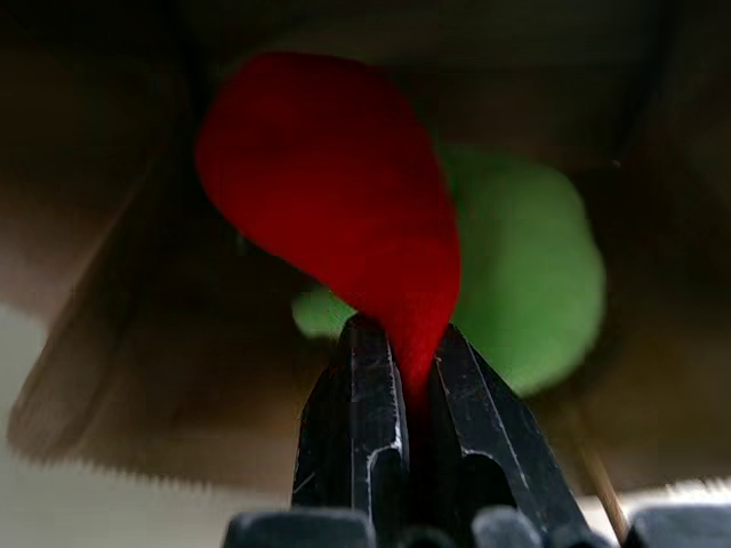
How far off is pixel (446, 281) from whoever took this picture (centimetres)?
8.2 cm

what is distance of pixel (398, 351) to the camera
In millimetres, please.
73 mm

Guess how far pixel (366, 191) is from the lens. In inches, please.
3.9 in

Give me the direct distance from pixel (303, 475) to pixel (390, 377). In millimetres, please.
18 mm

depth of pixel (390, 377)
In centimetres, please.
6.6 cm

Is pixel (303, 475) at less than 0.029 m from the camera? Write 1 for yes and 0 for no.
0

